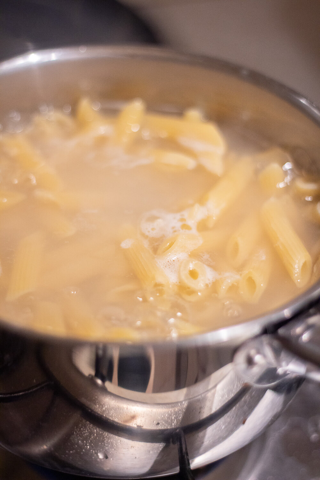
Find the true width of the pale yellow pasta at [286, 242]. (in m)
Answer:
0.012 metres.
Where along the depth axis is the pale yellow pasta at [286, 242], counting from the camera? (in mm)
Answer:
313 millimetres.
